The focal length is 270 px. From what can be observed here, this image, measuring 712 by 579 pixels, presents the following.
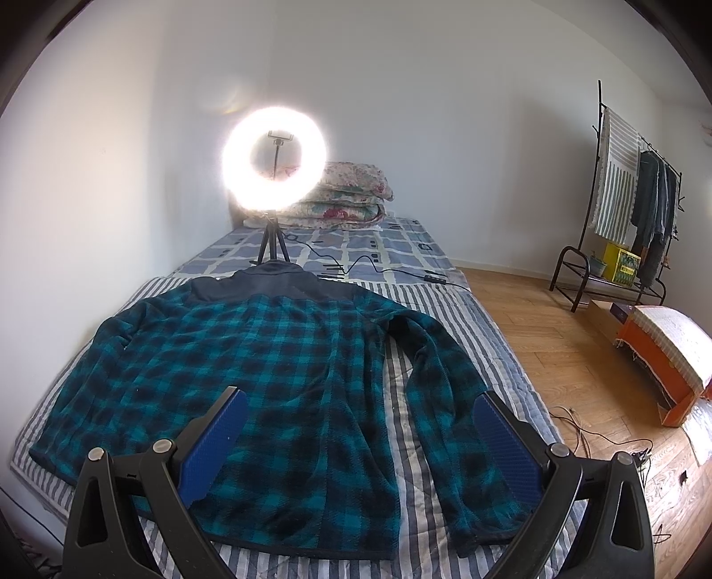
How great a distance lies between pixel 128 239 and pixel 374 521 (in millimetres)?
772

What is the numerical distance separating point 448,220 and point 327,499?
76.35 inches

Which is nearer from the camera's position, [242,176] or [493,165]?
[242,176]

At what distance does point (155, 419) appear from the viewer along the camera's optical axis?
30.3 centimetres

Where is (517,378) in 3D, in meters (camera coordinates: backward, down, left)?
(-0.443, 0.126, -0.301)

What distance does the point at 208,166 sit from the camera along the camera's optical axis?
2.777 feet

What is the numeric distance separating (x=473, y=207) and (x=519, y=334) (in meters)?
1.144

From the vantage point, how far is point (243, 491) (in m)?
0.247

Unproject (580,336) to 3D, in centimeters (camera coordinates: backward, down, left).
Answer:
(-111.0, 13.8, -119.5)

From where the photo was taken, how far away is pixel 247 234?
111.1 cm

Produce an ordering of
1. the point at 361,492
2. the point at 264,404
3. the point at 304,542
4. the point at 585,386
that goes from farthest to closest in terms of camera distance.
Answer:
the point at 585,386
the point at 264,404
the point at 361,492
the point at 304,542

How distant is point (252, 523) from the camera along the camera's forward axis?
0.214 metres

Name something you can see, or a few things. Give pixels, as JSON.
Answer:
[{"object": "orange box", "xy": [667, 352]}, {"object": "cable", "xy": [378, 271]}, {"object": "clothes rack", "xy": [596, 163]}]

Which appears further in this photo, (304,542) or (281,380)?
(281,380)

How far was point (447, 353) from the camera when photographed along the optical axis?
475mm

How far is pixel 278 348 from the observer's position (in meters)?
0.470

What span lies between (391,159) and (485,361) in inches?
63.29

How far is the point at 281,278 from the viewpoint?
2.278ft
